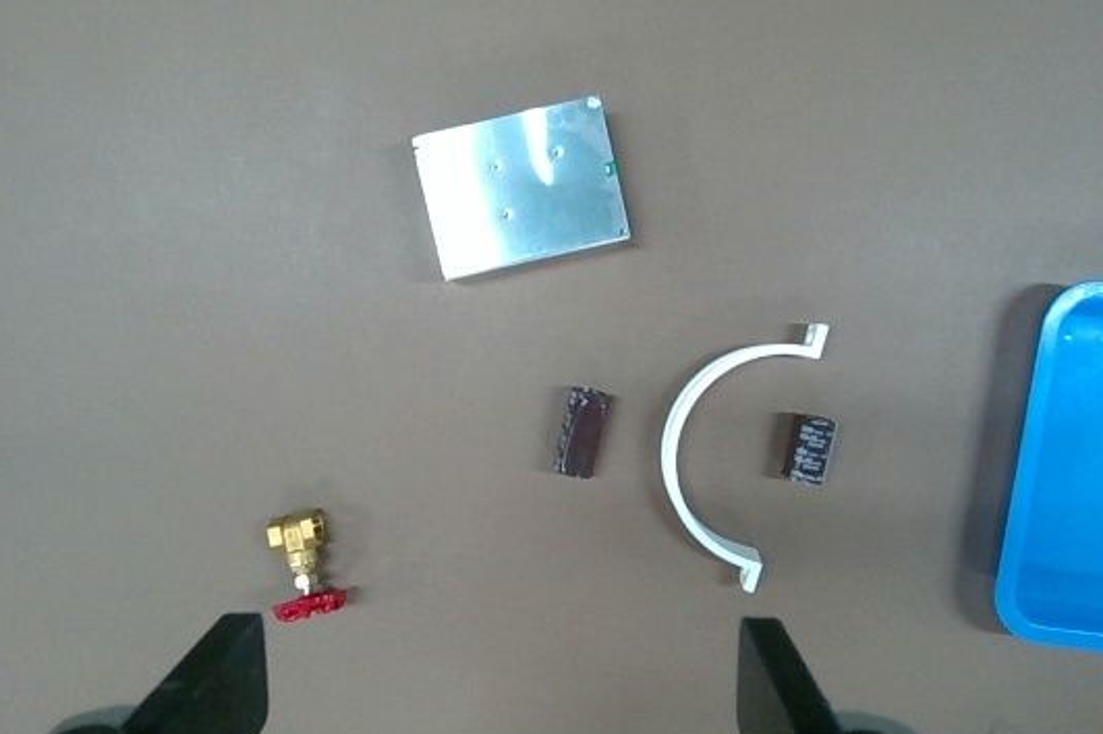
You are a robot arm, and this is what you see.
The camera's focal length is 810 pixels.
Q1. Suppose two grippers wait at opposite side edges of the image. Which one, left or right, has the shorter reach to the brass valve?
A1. left

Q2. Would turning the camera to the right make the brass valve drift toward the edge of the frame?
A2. yes

